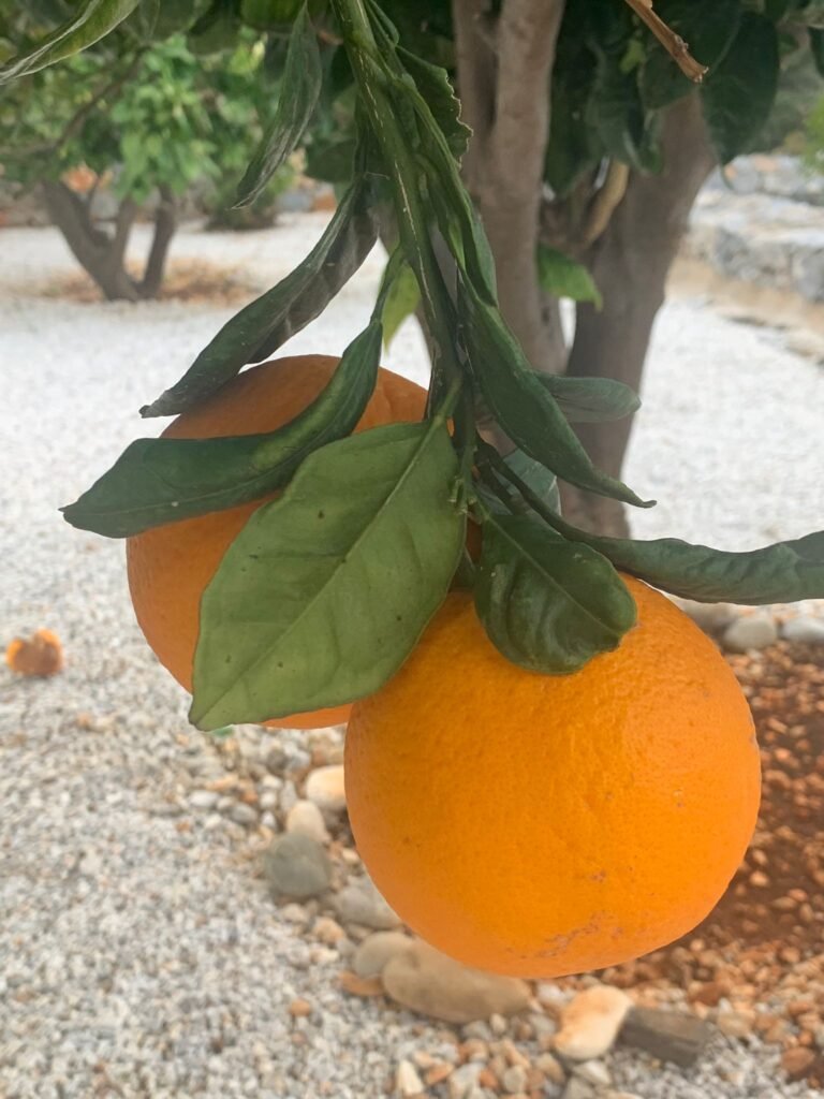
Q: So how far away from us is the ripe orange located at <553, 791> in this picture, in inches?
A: ~13.8in
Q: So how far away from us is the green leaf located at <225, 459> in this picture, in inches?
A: ~14.1in
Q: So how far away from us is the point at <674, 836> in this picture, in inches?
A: ~14.0in
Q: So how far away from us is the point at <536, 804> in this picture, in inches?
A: ~13.9in
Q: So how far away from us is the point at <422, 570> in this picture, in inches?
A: ~13.6in
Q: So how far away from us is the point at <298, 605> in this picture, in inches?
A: ~13.4in
